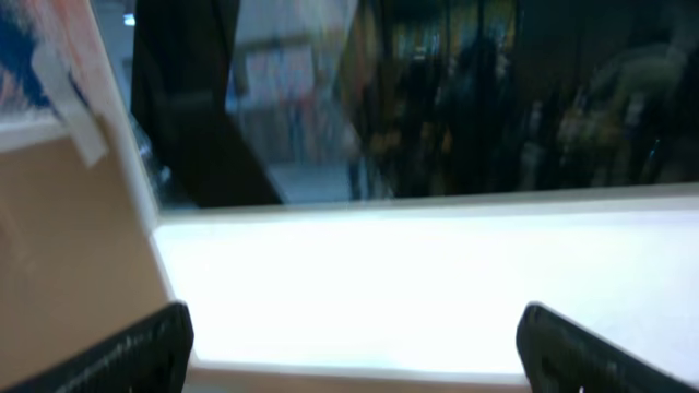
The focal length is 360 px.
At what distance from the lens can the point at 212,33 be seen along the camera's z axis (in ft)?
2.211

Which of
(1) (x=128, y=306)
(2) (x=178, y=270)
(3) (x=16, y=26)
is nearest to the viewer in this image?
(3) (x=16, y=26)

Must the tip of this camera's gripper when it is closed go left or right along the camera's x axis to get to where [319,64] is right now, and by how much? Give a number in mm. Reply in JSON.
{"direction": "left", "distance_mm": 61}

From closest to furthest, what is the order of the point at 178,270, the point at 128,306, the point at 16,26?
1. the point at 16,26
2. the point at 128,306
3. the point at 178,270

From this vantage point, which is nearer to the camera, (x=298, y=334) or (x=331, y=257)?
(x=331, y=257)

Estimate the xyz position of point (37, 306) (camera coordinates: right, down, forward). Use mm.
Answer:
(-467, 162, 521)

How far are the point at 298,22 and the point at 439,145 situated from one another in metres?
0.347

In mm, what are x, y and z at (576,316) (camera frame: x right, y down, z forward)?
(407, 217, 640)

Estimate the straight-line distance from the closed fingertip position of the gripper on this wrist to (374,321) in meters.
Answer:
0.664

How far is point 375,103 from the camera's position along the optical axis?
671mm

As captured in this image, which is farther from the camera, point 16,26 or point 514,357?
point 514,357

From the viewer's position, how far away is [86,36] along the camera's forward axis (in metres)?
0.628

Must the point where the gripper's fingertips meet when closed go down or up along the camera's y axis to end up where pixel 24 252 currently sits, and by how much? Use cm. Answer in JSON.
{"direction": "down", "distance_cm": 4.7}

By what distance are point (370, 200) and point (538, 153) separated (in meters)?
0.329

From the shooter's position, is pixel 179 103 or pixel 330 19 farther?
pixel 179 103

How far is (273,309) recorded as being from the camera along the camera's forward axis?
2.478ft

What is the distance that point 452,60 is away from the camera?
2.063ft

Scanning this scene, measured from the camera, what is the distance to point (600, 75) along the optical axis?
602 millimetres

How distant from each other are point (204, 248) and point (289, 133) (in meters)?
0.298

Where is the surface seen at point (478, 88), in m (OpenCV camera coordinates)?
(0.228, -0.195, 0.637)

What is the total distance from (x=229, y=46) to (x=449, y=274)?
60.0 cm

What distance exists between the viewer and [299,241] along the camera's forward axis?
692 mm

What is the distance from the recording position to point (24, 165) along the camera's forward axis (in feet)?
1.698

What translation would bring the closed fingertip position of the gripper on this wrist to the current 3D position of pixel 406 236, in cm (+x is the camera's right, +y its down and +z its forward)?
(10.0, 3.8, 55.3)

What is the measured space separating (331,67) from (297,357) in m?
0.619

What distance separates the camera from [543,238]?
1.987ft

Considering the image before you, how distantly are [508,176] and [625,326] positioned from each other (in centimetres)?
33.8
